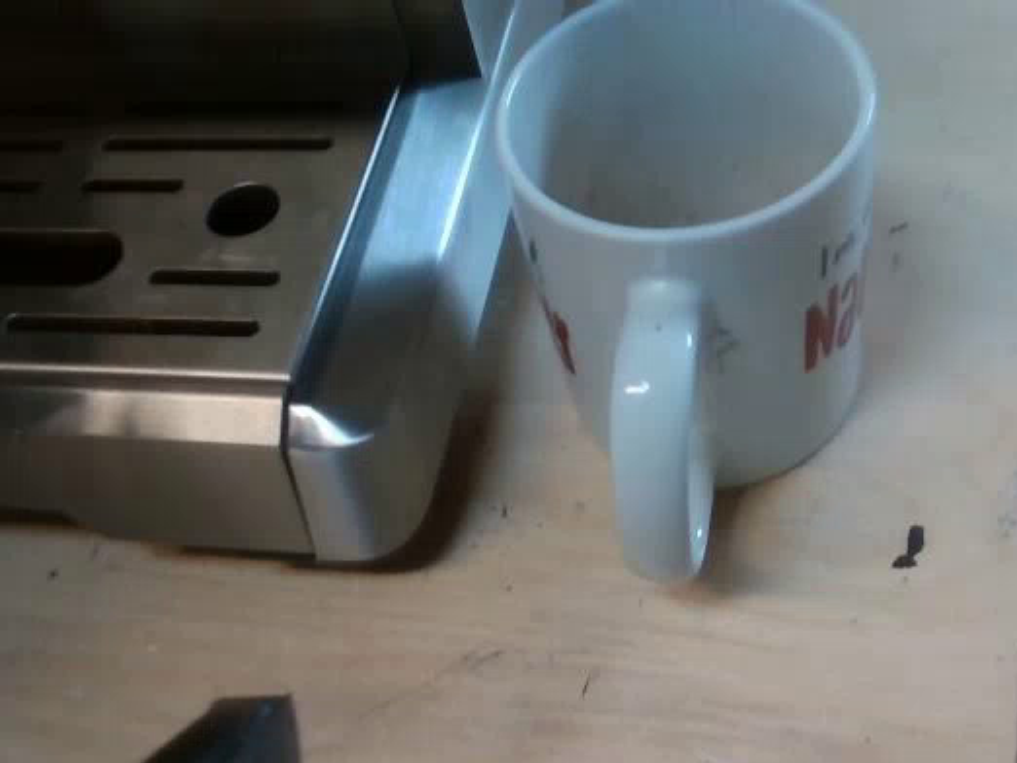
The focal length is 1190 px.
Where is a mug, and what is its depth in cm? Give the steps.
Pixel: (760, 370)
Opposite edges: (536, 290), (864, 290)
Apparent size = 864 − 536 = 328 px
Real size ≈ 7.7 cm
Distance from the camera = focal length × real size / apparent size = 1190 × 7.7 / 328 = 27.9 cm
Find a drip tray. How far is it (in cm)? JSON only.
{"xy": [293, 250], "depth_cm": 29.8}
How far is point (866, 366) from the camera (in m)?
0.332
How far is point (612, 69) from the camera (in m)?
0.284
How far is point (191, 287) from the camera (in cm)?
29.4
